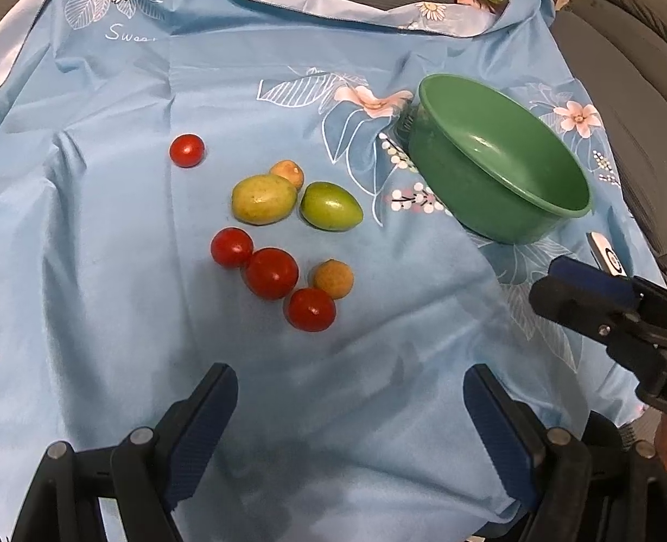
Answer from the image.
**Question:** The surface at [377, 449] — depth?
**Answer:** Its depth is about 160 mm.

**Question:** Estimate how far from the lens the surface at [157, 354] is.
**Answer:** It's about 166 mm away.

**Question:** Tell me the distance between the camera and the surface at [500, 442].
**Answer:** Maybe 74 mm.

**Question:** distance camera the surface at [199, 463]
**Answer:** Roughly 74 mm from the viewpoint.

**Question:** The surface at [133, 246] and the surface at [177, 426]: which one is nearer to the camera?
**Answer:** The surface at [177, 426] is nearer the lens.

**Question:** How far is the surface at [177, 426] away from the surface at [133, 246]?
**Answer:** 165 mm

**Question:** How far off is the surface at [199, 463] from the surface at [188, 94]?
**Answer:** About 288 mm.

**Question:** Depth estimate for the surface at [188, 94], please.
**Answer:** Close to 247 mm.

